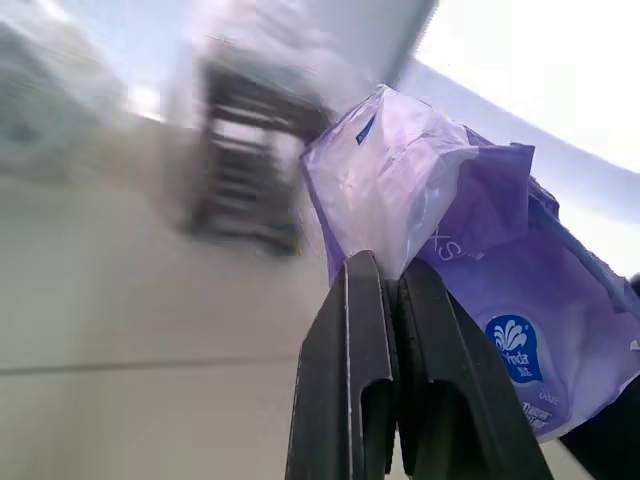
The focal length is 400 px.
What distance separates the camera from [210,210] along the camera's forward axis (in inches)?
12.72

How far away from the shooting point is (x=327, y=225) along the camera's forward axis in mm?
130

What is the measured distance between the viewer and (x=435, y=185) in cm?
9.1

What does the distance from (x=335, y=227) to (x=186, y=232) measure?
0.227m

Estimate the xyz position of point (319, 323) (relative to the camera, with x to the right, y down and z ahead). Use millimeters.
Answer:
(1, 15, 70)

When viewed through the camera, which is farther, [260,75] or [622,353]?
[260,75]

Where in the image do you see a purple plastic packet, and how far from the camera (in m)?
(480,260), 0.105 m

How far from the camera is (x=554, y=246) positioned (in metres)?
0.104

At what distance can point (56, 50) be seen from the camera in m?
0.302

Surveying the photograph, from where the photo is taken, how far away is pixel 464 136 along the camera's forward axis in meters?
0.106

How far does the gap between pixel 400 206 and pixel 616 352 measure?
70mm

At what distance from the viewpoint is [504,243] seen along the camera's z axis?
0.105m

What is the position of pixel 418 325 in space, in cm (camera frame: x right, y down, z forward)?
(1.7, 1.4, 6.5)

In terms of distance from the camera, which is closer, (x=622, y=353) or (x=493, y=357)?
(x=493, y=357)

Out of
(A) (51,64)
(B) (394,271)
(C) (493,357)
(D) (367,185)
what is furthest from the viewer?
(A) (51,64)

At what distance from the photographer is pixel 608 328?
0.337ft

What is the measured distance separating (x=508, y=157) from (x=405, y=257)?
40mm
